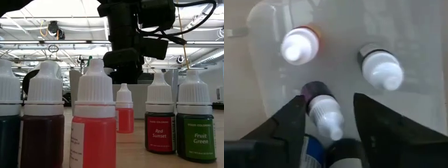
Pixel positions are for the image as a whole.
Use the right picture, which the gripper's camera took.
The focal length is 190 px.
claw tip to the food coloring bottle seen at 324,112 distance	24 millimeters
